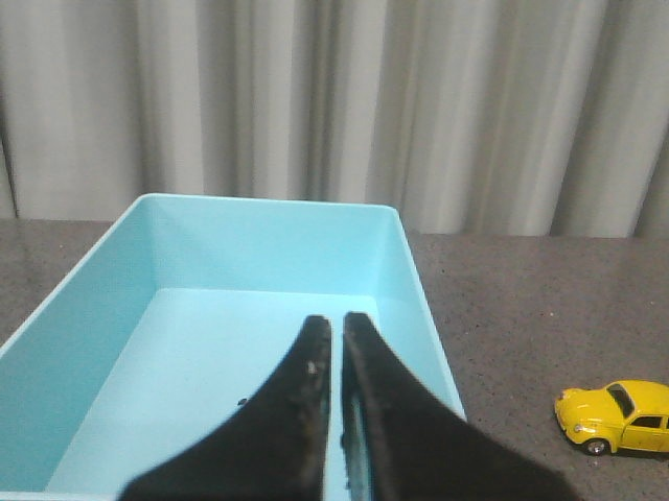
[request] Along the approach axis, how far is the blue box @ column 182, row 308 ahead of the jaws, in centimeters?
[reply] 33.6 cm.
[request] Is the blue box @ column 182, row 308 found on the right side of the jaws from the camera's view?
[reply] Nope.
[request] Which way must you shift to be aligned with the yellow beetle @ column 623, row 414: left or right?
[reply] Right.
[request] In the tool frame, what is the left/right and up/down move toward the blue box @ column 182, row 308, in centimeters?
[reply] Left 13.9 cm, down 16.9 cm.
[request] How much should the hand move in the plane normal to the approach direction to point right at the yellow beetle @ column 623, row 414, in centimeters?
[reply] Right 20.9 cm, down 18.2 cm.
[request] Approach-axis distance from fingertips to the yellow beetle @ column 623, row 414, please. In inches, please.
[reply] 7.9 in.
